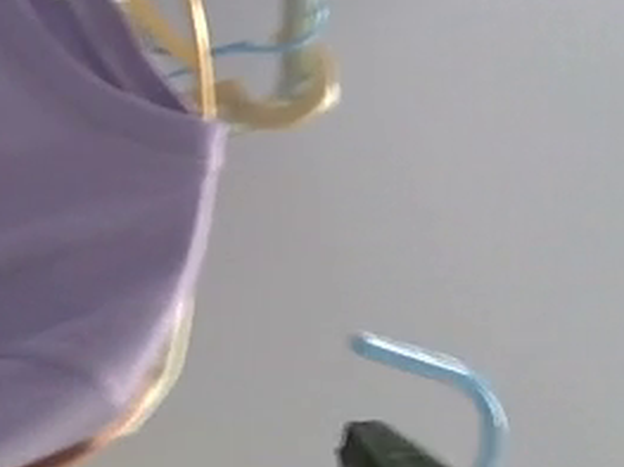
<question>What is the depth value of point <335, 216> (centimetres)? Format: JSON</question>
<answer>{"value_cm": 79.3}</answer>
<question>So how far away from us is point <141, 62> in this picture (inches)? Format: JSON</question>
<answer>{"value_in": 18.6}</answer>
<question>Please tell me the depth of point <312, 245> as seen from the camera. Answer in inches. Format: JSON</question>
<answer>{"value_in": 30.9}</answer>
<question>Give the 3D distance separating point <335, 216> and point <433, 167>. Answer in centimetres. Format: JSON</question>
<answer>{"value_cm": 9.2}</answer>
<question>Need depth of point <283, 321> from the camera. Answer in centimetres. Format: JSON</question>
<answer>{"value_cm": 76.9}</answer>
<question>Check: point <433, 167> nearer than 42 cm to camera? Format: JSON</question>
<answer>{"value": false}</answer>
